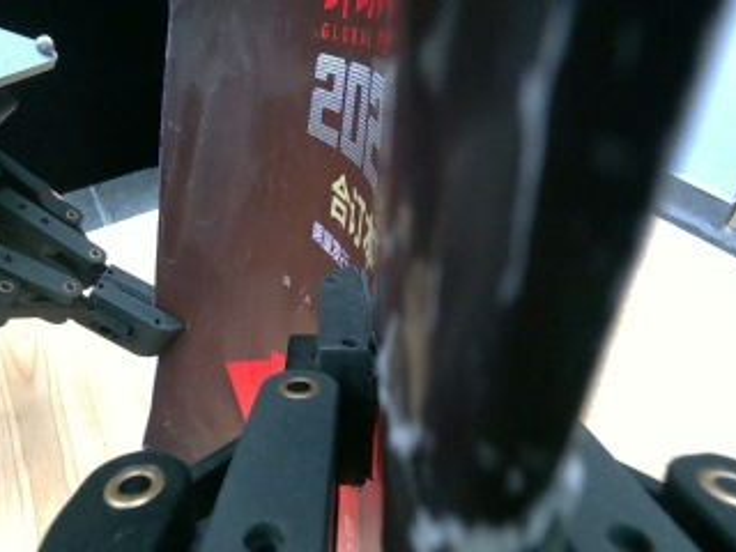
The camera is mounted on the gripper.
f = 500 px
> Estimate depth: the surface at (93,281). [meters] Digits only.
0.211
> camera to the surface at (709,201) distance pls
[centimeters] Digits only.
135.8
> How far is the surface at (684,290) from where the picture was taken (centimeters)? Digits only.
36.2
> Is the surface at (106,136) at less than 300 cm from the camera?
yep
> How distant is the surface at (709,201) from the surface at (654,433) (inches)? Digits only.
52.4
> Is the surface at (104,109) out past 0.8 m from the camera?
yep
